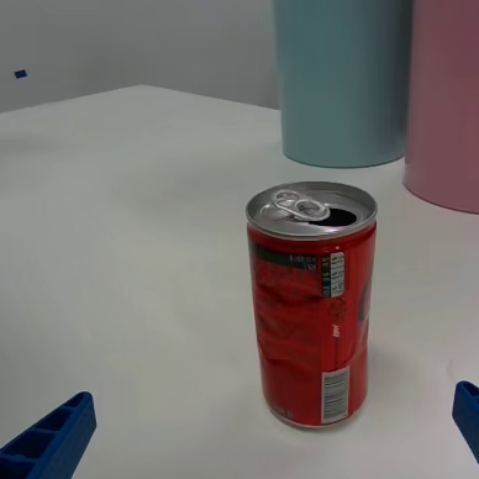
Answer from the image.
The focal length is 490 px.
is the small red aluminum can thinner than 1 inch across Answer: No
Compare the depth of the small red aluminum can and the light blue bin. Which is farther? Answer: The light blue bin
